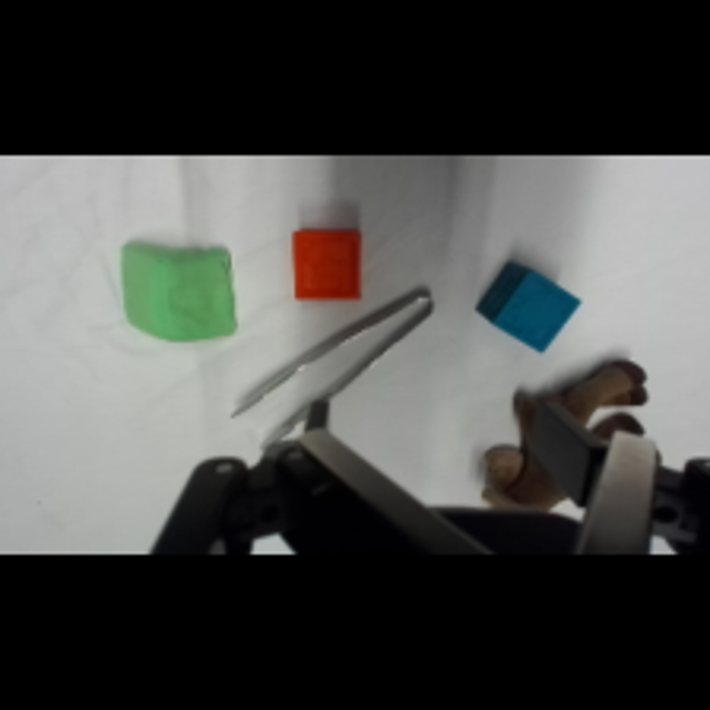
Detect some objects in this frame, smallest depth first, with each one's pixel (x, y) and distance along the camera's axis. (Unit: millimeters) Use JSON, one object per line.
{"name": "red cube", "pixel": [328, 264], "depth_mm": 318}
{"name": "green block", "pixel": [172, 296], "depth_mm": 332}
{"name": "blue cube", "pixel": [524, 305], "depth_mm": 336}
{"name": "metal tweezers", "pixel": [419, 296], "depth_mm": 377}
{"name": "brown stuffed toy", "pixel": [515, 477], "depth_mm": 429}

